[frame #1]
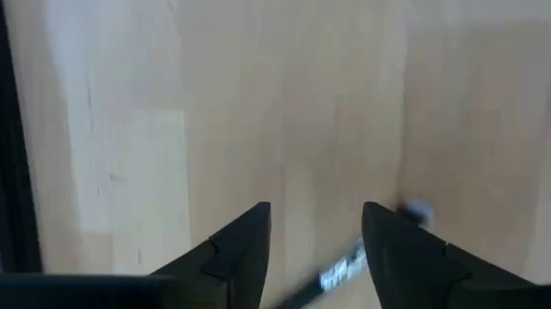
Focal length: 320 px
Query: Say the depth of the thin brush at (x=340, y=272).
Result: ~12.5 cm.
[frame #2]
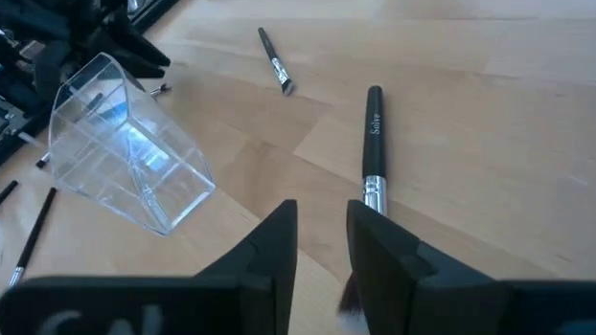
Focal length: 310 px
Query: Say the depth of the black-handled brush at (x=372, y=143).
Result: ~17.7 cm.
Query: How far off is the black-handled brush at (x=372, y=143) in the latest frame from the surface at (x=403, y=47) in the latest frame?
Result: ~9.9 cm.
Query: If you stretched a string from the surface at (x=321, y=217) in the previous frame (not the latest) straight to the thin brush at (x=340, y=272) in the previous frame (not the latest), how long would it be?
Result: ~2.4 cm.
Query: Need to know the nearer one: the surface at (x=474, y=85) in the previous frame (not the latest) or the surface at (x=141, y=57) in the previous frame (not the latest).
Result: The surface at (x=474, y=85) in the previous frame (not the latest).
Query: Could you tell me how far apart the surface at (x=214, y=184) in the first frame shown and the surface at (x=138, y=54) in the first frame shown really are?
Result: ~6.6 cm.
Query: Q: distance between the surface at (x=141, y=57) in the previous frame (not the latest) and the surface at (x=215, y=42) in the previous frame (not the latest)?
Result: ~3.7 cm.
